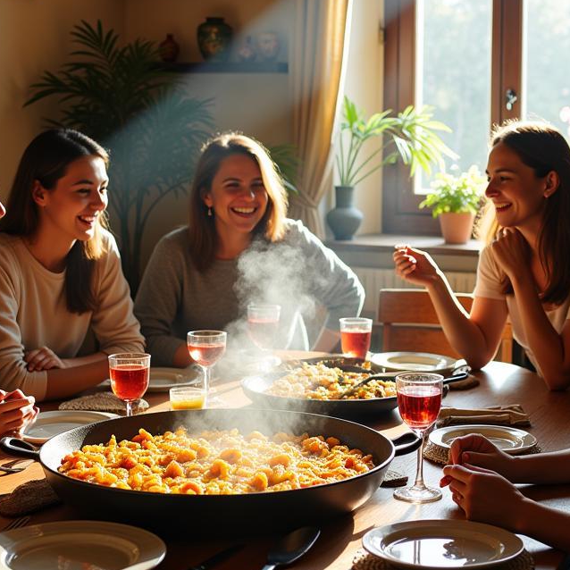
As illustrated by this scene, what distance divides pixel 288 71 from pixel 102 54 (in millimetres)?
858

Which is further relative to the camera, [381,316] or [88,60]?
[88,60]

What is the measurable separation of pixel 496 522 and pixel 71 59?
377 centimetres

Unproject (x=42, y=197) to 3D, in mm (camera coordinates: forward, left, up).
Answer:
(2784, 627, 226)

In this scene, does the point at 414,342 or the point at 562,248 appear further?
the point at 414,342

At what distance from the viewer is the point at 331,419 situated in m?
1.90

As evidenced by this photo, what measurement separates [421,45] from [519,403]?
3008 millimetres

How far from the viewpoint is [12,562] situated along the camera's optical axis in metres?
1.44

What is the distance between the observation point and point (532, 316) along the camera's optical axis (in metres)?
2.67

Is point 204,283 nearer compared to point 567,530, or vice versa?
point 567,530

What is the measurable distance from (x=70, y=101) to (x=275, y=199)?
75.3 inches

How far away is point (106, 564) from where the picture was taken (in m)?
1.44

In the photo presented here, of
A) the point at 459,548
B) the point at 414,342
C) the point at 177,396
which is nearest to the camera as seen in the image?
the point at 459,548

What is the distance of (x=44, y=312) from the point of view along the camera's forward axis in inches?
110

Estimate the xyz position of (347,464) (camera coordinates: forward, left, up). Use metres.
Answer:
(1.73, -0.10, -0.29)

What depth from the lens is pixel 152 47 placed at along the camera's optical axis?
517 cm

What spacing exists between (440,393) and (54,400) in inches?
40.1

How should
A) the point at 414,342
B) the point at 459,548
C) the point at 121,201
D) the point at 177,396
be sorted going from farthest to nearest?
the point at 121,201
the point at 414,342
the point at 177,396
the point at 459,548

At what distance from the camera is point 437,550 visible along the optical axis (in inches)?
59.6

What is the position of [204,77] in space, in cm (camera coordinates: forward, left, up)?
(511, 39, 100)

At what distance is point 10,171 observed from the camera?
447 centimetres

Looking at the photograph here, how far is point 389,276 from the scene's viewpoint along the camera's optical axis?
4792 millimetres

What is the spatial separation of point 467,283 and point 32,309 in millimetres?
2403
